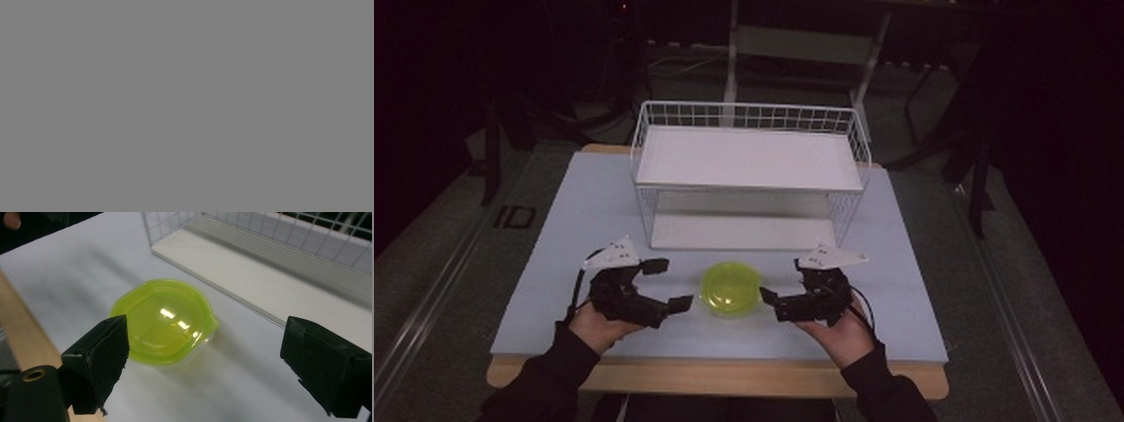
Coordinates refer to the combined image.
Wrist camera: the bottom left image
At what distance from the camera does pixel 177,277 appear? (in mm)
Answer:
319
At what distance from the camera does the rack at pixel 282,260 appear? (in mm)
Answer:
309
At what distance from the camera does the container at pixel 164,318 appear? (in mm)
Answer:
202
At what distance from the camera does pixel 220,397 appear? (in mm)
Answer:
203
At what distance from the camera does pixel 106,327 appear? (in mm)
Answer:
73
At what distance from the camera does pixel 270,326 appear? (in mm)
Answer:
253
